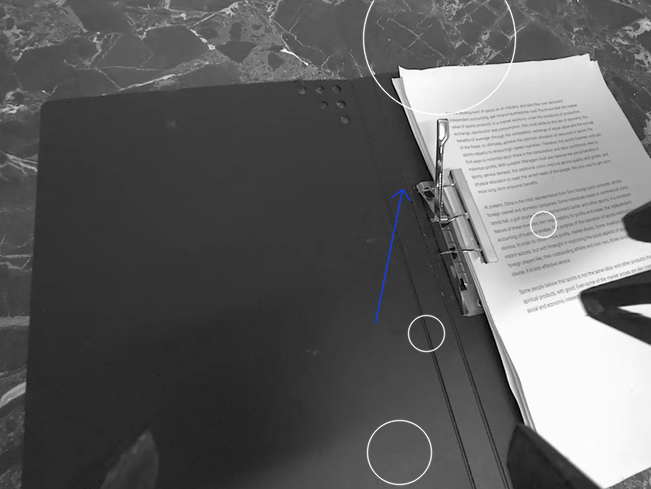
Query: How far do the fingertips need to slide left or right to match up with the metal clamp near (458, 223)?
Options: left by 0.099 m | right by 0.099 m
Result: right by 0.099 m
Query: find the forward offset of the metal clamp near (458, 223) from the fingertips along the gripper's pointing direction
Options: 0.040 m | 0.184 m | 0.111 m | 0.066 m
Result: 0.184 m
